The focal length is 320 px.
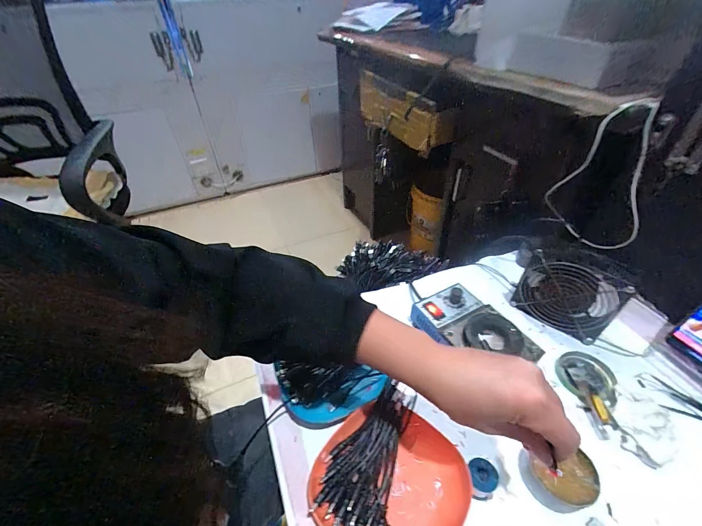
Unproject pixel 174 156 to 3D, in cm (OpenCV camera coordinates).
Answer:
(-89.6, -54.4, 162.2)

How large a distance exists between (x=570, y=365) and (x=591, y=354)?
0.04m

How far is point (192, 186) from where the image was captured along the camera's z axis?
1720mm

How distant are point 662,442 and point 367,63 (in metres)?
1.09

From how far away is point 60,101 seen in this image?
0.79m

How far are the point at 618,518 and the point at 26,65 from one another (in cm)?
129.7

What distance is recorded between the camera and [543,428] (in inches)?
8.81

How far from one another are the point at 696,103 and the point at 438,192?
781 mm

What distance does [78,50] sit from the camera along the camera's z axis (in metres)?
1.30

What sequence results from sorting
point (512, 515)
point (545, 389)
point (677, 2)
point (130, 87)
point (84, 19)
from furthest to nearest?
point (130, 87) > point (84, 19) > point (677, 2) > point (512, 515) > point (545, 389)

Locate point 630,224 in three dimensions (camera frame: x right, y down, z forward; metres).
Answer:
(0.424, -0.059, 0.484)

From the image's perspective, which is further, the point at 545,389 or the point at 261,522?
the point at 261,522

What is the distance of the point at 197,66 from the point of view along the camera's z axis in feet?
4.52

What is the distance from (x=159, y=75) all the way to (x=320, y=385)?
157.6 centimetres

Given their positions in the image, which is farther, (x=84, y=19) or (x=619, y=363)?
(x=84, y=19)

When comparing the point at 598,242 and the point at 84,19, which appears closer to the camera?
the point at 598,242

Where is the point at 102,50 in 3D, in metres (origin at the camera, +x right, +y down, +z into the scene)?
(-1.017, -0.872, 1.312)

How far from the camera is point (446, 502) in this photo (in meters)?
0.31

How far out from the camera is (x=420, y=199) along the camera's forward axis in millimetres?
1236

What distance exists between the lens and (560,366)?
0.43 metres

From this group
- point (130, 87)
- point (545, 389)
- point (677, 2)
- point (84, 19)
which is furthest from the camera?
point (130, 87)

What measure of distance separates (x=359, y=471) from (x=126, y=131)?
1813 mm

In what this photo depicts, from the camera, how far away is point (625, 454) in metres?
0.35
